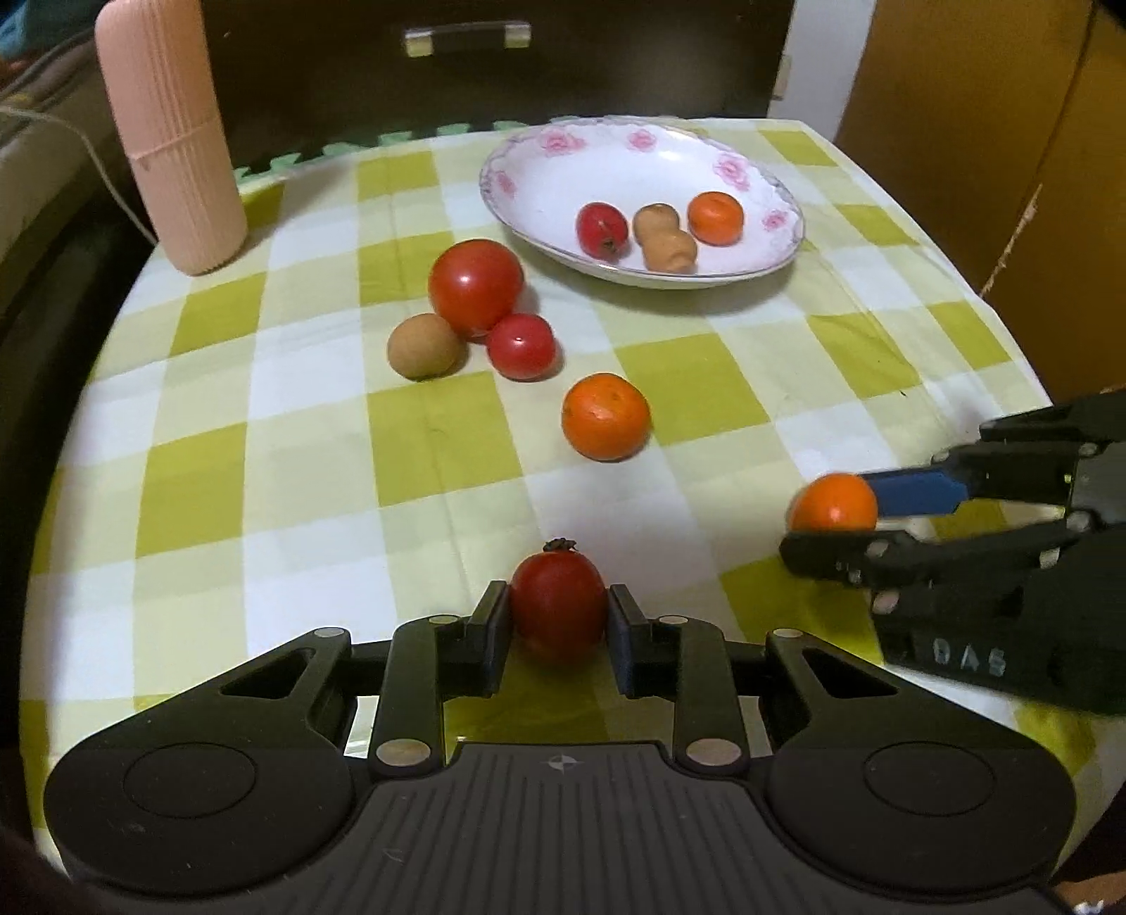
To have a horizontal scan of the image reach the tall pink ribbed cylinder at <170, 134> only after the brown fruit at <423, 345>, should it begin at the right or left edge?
right
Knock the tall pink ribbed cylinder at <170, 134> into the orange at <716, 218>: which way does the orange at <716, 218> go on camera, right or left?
right
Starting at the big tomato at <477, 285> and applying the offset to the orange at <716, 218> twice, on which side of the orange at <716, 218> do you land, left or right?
right
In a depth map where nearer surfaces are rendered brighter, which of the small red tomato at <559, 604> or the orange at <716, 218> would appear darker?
the orange
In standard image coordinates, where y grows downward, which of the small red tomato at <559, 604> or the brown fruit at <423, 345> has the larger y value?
the small red tomato
